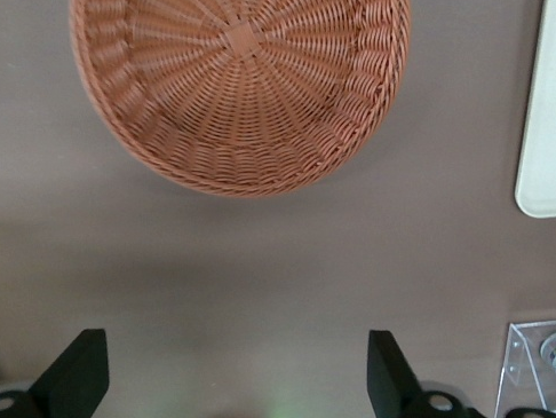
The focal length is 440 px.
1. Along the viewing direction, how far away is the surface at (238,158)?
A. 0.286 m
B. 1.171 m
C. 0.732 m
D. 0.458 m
D
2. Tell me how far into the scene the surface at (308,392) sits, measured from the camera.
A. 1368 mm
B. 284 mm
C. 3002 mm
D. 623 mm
D
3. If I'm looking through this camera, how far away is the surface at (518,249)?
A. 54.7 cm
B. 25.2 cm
A
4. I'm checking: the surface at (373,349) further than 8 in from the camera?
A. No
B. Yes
A
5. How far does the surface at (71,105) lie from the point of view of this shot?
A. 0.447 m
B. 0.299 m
A
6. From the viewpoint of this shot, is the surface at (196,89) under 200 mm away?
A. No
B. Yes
A
